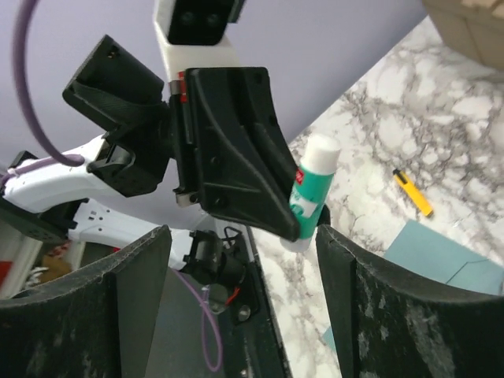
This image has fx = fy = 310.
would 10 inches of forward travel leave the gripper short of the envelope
No

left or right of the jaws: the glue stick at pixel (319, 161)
Right

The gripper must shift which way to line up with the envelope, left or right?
Right

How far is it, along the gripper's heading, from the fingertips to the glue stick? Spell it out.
One inch

